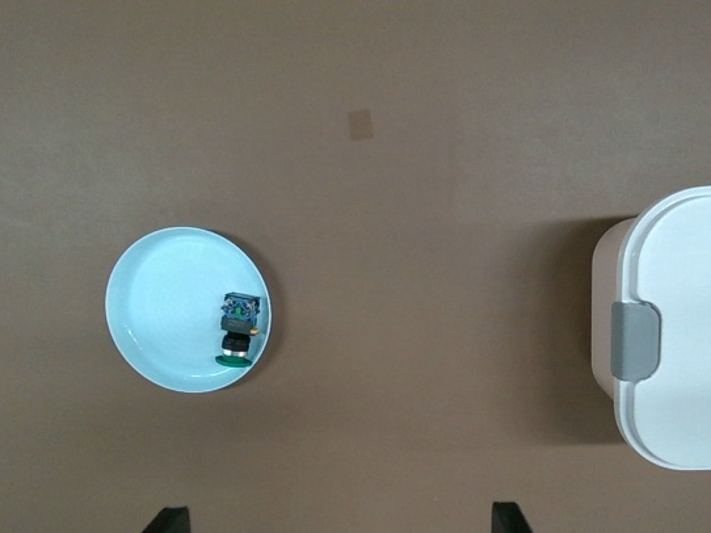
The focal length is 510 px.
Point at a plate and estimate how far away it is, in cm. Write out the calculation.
Location: (169, 281)
Endpoints: (105, 309), (269, 309)
Span in the image = 269 - 105 = 164 px
Real span ≈ 18.2 cm
Depth = focal length × real span / span in the image = 510 × 18.2 / 164 = 56.6 cm
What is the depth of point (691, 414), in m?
0.417
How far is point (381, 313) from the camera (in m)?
0.567
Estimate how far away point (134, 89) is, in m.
0.535
